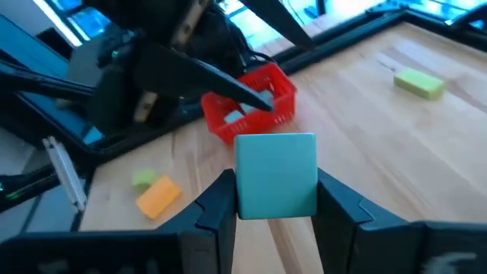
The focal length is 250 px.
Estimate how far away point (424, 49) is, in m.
0.436
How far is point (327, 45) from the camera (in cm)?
52.7
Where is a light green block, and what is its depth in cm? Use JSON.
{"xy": [416, 82], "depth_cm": 37.5}
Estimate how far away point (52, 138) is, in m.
0.462
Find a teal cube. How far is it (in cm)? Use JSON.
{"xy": [276, 156], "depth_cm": 9.2}
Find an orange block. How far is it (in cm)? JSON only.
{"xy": [163, 192], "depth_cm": 38.6}
